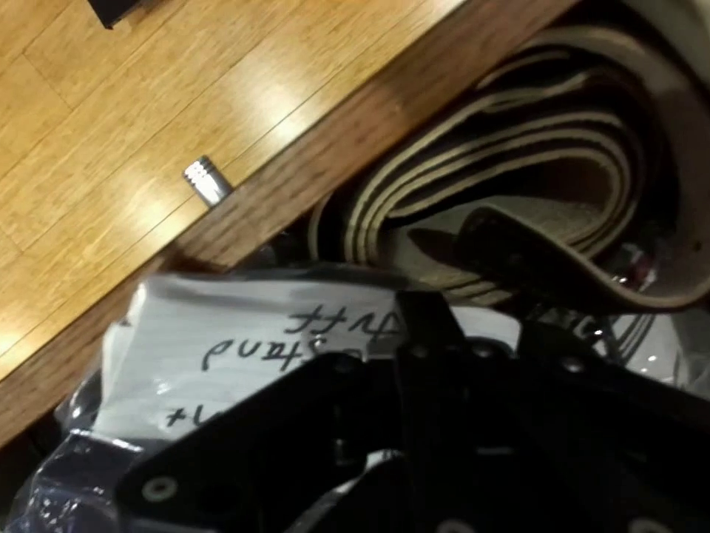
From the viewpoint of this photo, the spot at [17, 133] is 111 cm away.
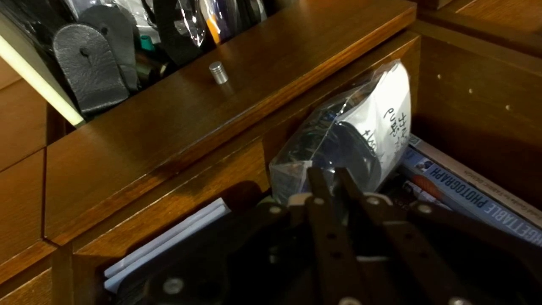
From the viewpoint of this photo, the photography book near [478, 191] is 30 cm away.
